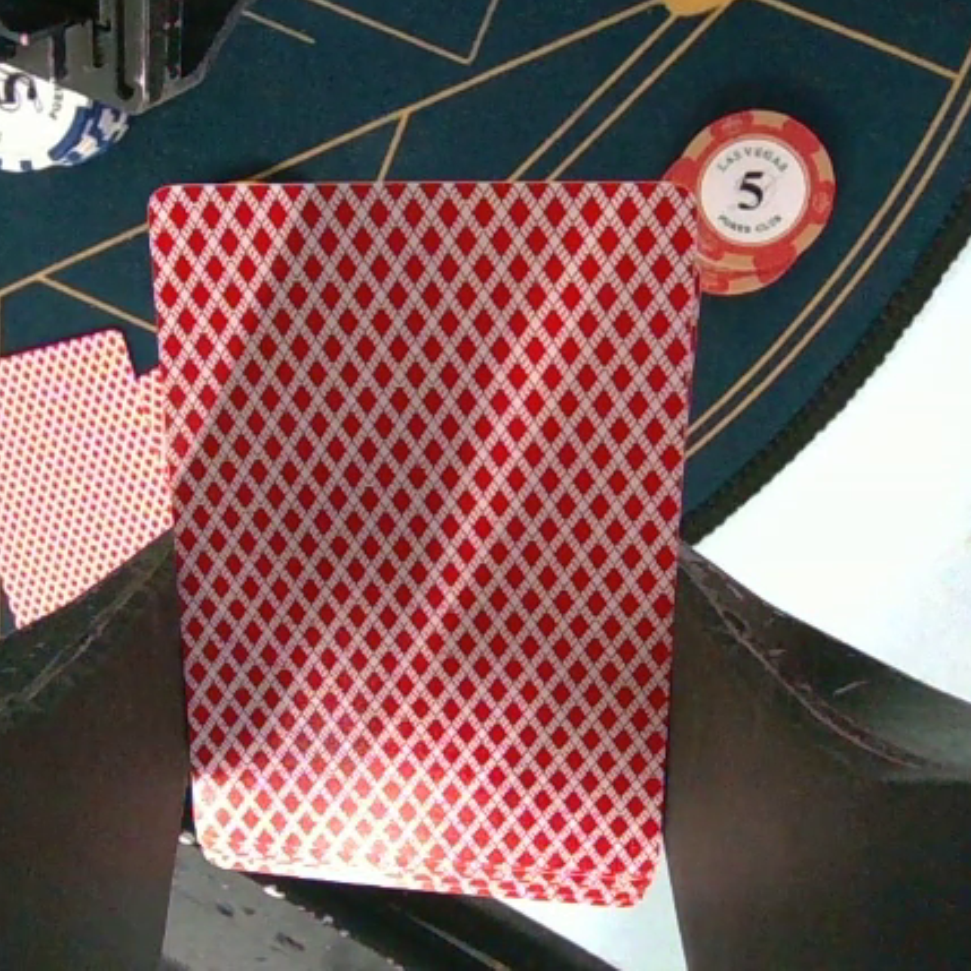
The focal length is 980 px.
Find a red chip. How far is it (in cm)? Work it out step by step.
Pixel: (752, 168)
Edges: (732, 117), (782, 272)
Span in pixels = √((782 − 732)² + (272 − 117)²) = 163 px
Actual span ≈ 4.1 cm
Distance = focal length × actual span / span in pixels = 980 × 4.1 / 163 = 24.7 cm
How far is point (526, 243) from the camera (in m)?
0.108
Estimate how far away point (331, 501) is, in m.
0.118
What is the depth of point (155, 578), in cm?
11.8
